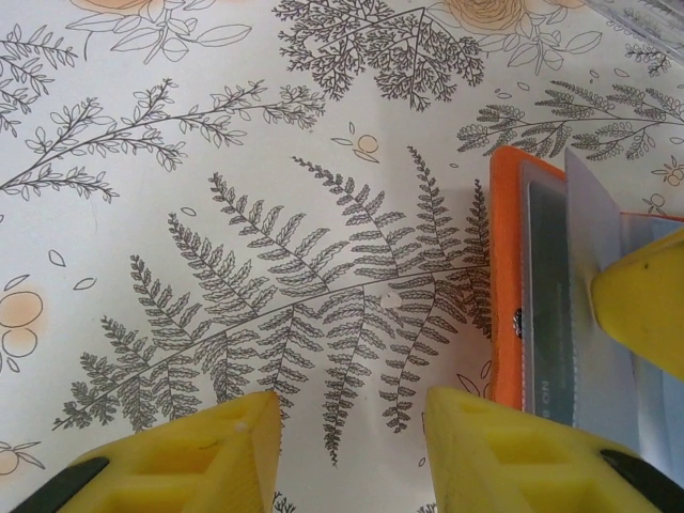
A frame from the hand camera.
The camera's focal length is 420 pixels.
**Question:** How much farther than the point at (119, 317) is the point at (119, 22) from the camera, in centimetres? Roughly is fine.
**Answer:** 2 cm

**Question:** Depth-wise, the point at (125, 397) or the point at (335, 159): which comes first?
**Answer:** The point at (125, 397)

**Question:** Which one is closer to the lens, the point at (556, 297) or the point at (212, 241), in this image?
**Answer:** The point at (556, 297)

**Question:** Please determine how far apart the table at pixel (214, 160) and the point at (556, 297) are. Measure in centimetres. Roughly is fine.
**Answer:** 12 cm

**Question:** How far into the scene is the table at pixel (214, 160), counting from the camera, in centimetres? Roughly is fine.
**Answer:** 14 cm

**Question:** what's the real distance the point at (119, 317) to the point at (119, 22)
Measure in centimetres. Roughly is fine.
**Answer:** 11 cm

